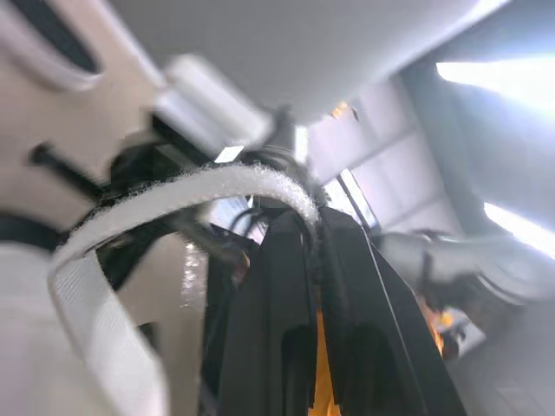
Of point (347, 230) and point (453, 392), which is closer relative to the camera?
point (453, 392)

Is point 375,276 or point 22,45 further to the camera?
point 22,45

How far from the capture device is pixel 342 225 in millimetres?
76

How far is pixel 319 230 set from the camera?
7.8 cm

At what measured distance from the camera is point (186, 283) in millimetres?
296

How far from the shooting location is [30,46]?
252 millimetres

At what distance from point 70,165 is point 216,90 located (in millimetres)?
97

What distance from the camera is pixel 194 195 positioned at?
65 mm

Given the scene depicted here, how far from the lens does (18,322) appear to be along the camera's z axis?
0.432 ft

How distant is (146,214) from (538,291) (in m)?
0.307

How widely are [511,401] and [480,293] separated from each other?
0.083 m

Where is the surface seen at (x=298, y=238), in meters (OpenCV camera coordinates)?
(0.004, 0.007, 0.072)

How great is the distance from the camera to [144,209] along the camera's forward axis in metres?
0.064

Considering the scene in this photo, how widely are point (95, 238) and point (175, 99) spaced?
0.260ft

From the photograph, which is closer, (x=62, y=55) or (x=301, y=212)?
(x=301, y=212)

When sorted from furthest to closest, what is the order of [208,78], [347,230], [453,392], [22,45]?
[22,45], [208,78], [347,230], [453,392]

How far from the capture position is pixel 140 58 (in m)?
0.472

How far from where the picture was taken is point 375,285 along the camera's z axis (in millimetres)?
62

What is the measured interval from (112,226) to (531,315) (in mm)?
301

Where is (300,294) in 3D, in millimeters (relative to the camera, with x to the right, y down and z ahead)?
(4, 16, 61)

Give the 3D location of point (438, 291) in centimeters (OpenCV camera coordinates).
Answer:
(13.9, 7.5, 29.6)

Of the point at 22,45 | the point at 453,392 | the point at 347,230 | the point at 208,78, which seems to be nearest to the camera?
the point at 453,392
